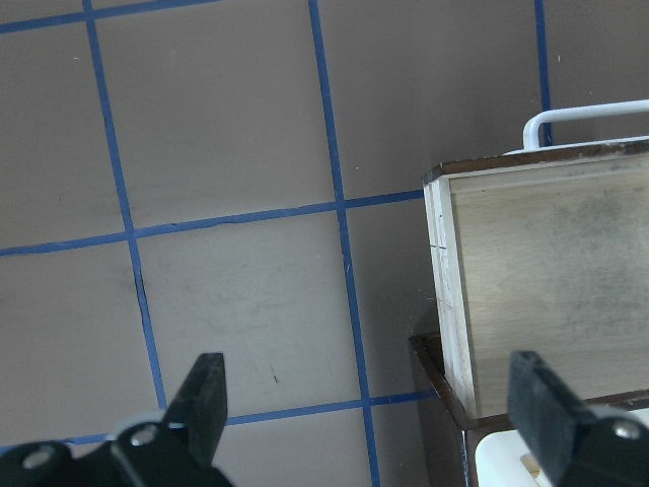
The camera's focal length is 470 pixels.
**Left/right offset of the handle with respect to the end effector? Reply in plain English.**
The horizontal offset in the image from the tool tip to the handle is 15 cm to the right.

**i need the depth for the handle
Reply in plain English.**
Seen from the camera, the handle lies at a depth of 38 cm.

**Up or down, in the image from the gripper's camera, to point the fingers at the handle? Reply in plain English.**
The gripper, to aim squarely at the handle, must move in the image up.

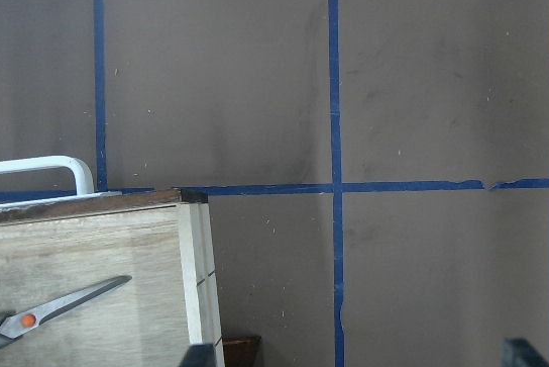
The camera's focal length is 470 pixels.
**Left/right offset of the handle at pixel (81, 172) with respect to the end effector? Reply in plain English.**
The horizontal offset in the image from the tool tip to the handle at pixel (81, 172) is 24 cm to the left.

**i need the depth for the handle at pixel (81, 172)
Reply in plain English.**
Seen from the camera, the handle at pixel (81, 172) lies at a depth of 44 cm.

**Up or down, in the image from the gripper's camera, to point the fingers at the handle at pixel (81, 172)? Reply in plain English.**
The gripper, to aim squarely at the handle at pixel (81, 172), must move in the image up.

